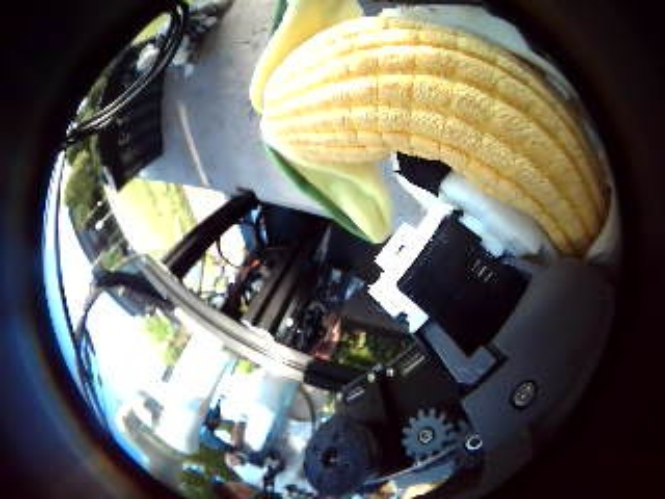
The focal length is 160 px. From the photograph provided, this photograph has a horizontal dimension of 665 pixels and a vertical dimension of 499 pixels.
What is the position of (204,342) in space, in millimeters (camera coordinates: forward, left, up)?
(211, 238, -181)

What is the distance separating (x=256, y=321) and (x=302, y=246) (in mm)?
166

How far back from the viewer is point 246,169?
0.203 metres

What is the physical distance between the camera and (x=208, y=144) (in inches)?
7.12

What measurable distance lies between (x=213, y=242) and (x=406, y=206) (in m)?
0.397

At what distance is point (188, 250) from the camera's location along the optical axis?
0.840 ft

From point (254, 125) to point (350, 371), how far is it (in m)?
0.363

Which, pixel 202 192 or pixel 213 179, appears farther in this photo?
pixel 202 192

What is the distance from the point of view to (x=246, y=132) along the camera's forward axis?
16.0 centimetres

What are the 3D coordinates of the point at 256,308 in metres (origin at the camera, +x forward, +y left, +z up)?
(0.208, 0.110, -0.093)

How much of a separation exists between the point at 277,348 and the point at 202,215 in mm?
1592

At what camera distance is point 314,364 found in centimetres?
19.7

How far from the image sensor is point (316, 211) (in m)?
0.227

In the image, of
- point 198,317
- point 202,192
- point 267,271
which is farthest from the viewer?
point 202,192

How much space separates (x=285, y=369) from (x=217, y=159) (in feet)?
1.116

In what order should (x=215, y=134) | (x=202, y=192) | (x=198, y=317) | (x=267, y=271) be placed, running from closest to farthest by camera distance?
(x=215, y=134) → (x=198, y=317) → (x=267, y=271) → (x=202, y=192)

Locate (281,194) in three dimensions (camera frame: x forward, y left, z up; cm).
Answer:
(22.0, 7.4, 7.5)

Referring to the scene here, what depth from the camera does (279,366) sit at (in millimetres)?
187

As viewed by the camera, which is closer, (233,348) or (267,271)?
(233,348)

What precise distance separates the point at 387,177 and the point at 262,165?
163 mm

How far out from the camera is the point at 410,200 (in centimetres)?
17.2

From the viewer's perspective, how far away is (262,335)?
0.217 m

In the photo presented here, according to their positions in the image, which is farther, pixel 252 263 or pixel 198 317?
pixel 252 263
